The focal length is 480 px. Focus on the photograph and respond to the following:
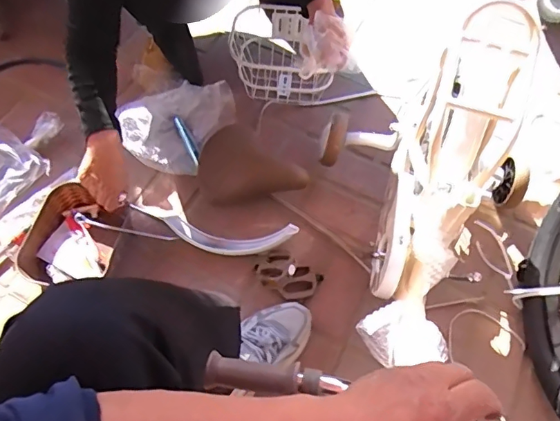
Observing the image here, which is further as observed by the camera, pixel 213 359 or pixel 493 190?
pixel 493 190

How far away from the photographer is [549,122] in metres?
1.098

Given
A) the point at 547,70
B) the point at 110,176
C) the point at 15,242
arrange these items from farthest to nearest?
the point at 547,70
the point at 15,242
the point at 110,176

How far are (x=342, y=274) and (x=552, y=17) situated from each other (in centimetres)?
80.4

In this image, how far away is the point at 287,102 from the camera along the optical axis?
1085 mm

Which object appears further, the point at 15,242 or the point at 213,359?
the point at 15,242

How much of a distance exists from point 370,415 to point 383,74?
3.073ft

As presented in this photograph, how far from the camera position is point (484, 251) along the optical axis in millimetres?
932

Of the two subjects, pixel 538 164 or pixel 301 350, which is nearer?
pixel 301 350

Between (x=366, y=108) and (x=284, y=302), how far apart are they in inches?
19.52

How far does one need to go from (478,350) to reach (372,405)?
1.936ft

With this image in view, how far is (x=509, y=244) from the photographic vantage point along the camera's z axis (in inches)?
37.17

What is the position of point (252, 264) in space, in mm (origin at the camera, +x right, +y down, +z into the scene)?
(-52, 103, 912)

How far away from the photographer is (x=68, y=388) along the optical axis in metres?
0.315

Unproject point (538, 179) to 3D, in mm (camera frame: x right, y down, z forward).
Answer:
(552, -66, 1020)

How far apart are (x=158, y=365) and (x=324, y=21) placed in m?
0.601

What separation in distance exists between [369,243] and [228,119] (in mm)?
402

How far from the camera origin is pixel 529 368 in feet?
2.749

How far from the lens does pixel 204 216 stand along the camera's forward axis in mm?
983

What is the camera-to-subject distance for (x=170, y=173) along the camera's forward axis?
3.222 feet

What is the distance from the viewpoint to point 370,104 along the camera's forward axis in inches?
43.05

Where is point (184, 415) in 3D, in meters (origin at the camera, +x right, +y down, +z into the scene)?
(-0.064, 0.138, 0.322)

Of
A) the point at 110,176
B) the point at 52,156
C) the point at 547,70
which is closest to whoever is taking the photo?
the point at 110,176
